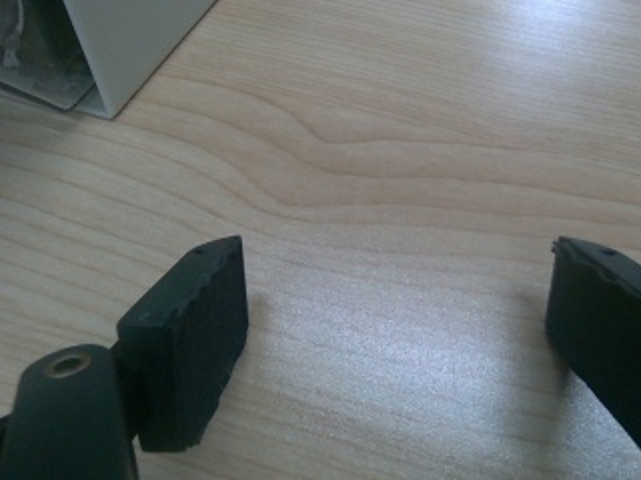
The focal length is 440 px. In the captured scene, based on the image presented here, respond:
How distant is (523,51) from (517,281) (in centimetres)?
9.1

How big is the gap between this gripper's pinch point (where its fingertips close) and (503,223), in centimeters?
3.5

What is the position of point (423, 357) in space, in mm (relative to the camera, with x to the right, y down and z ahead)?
(25, 28, 103)

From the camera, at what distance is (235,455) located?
9.6 cm

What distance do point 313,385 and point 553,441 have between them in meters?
0.055

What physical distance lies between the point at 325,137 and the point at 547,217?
7.1 centimetres

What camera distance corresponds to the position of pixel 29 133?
5.76 inches

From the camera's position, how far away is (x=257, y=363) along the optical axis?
106 millimetres

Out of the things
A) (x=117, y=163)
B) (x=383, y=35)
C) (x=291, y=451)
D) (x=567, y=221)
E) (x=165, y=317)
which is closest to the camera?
(x=165, y=317)

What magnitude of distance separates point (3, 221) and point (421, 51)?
14.2 cm

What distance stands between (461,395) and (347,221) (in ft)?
0.178

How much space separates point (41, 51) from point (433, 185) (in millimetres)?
117

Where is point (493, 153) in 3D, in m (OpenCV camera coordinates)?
(0.054, -0.027, 0.130)

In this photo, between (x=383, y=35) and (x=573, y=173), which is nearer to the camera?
(x=573, y=173)

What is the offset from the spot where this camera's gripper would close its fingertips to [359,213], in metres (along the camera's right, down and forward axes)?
(-0.008, -0.014, 0.013)

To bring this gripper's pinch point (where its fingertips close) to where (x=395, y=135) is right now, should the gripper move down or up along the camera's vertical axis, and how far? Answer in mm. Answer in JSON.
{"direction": "up", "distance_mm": 40}

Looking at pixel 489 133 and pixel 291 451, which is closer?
pixel 291 451

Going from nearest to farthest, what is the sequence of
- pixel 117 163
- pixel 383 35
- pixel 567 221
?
1. pixel 567 221
2. pixel 117 163
3. pixel 383 35

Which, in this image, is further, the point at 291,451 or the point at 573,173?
the point at 573,173

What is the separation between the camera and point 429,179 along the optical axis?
0.127 meters

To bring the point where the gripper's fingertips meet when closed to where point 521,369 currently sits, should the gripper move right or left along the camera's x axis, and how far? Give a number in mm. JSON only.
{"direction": "right", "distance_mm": 29}

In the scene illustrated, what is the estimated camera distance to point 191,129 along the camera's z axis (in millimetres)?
143

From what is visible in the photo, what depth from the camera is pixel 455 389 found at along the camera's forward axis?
9.9 cm

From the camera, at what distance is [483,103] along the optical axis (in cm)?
14.0

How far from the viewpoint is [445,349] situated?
0.104 metres

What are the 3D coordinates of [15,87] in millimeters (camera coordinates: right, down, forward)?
(-85, -43, 130)

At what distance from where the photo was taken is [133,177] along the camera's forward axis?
0.135 m
